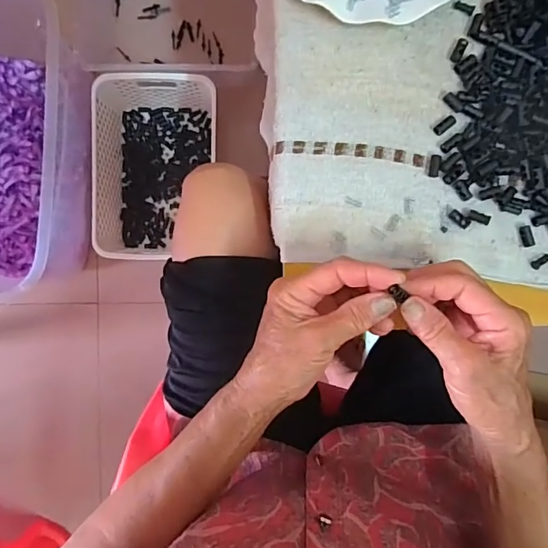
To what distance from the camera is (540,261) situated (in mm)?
400

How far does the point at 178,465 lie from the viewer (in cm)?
34.2

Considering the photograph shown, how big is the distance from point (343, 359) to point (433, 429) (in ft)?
1.150

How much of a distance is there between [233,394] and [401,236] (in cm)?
19.5

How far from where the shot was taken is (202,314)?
1.490ft

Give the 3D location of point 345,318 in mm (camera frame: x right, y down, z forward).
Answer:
(50, 31, 321)

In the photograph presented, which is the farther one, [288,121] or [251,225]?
[251,225]

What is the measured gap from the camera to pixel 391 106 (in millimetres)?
399

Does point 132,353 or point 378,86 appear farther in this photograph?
point 132,353

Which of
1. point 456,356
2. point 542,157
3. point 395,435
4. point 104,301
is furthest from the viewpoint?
point 104,301

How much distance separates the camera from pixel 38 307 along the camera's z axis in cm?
90.7

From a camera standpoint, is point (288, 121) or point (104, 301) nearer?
point (288, 121)

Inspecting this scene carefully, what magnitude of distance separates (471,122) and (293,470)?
0.340m

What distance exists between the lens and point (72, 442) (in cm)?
91.3

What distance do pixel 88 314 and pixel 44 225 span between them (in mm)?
291

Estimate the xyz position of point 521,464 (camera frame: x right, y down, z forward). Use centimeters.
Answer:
(17.6, 13.6, 32.7)

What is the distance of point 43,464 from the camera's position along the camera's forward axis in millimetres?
898

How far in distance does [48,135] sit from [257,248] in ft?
1.287

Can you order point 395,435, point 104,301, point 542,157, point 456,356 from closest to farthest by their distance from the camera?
point 456,356 < point 542,157 < point 395,435 < point 104,301

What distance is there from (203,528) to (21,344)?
2.473 feet

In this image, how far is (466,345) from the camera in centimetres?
31.2

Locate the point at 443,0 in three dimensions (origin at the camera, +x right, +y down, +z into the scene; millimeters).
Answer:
(139, -224, 376)

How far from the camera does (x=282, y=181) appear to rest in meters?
0.397
